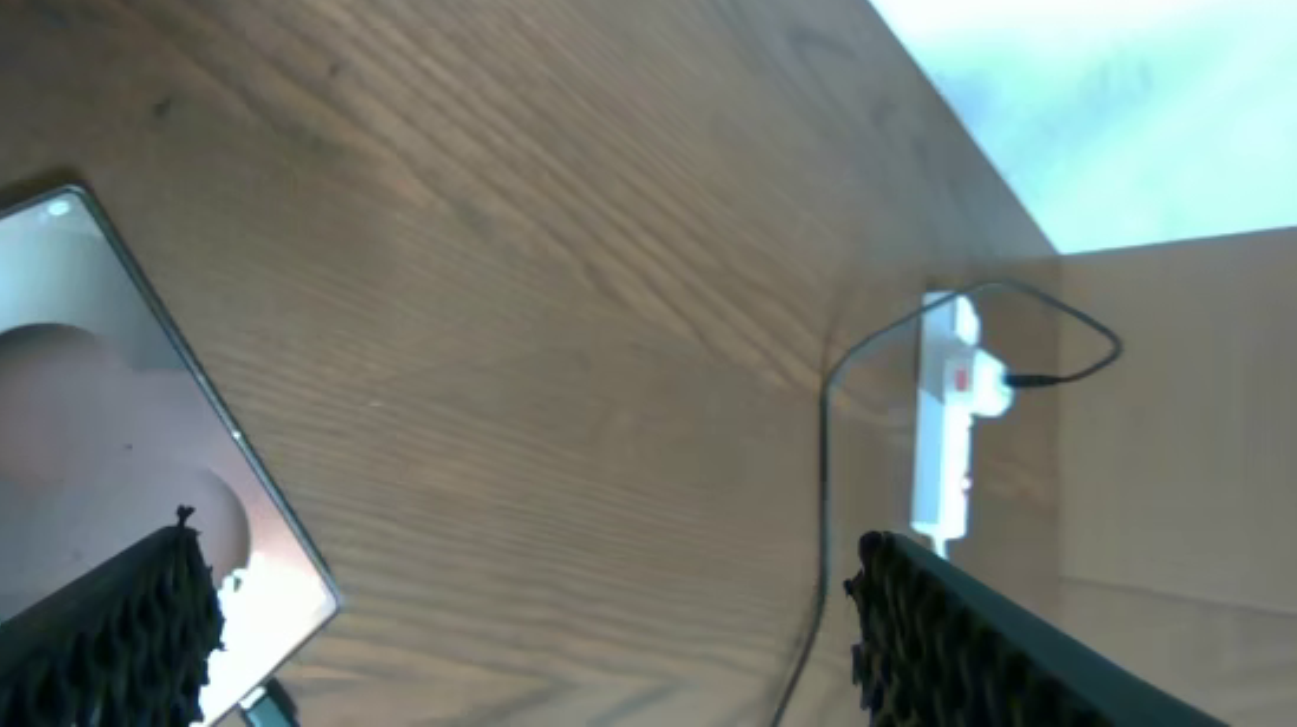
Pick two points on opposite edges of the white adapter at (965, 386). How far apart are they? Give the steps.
True span ≈ 19.9 cm
Endpoints: (958, 537), (969, 301)
Span in the image = sqrt((969 - 958)^2 + (537 - 301)^2) = 236 px
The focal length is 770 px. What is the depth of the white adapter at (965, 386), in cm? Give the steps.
Distance from the camera = focal length * true span / span in the image = 770 * 19.9 / 236 = 64.9 cm
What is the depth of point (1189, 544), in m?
0.831
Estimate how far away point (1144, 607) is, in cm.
84.5
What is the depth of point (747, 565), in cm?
45.9
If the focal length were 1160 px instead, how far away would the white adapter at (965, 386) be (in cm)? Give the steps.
Distance from the camera = focal length * true span / span in the image = 1160 * 19.9 / 236 = 97.8 cm
